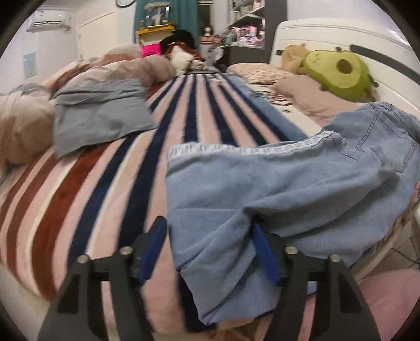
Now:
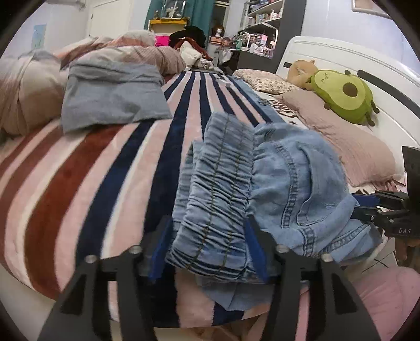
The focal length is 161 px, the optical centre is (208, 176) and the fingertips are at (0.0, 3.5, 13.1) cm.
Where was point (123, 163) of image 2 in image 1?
[106, 180]
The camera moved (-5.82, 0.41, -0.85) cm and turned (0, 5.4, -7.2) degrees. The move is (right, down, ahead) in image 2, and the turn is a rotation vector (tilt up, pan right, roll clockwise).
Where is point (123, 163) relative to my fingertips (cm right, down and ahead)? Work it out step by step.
In image 1: (106, 180)
Lens distortion: too large to triangulate
Depth by eye: about 21.7 cm
Right of the camera: about -12.8 cm
Down from the camera: about -1.9 cm
From the fingertips = (right, down, depth) - fingertips = (-12.8, -1.9, 21.7) - (0.0, 3.5, 13.1) = (-12.8, -5.4, 8.6) cm
Would closing now pinch that exact spot? no
